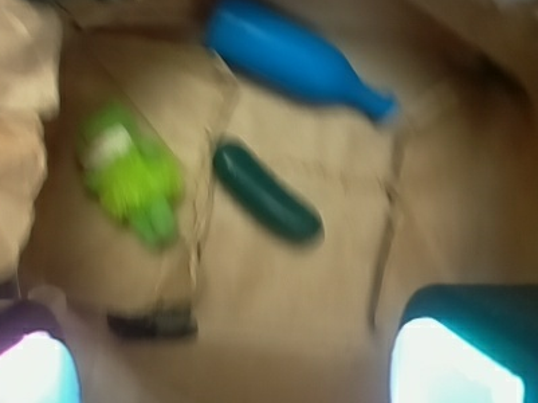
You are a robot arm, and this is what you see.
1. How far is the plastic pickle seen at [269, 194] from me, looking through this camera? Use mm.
238
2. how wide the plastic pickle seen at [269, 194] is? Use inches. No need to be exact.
1
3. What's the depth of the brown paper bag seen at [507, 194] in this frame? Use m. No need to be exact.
0.24
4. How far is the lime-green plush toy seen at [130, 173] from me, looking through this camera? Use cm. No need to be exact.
22
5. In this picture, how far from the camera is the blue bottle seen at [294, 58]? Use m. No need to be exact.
0.24
